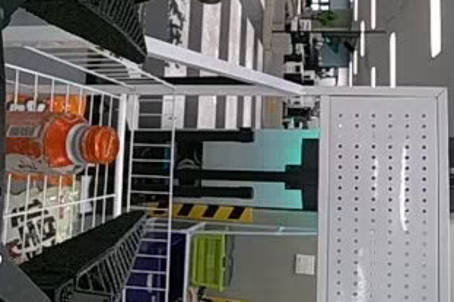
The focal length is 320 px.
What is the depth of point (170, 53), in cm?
32.8
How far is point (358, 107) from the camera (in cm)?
49.1
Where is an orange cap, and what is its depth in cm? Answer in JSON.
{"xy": [101, 145], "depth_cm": 30.4}
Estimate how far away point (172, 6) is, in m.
2.626
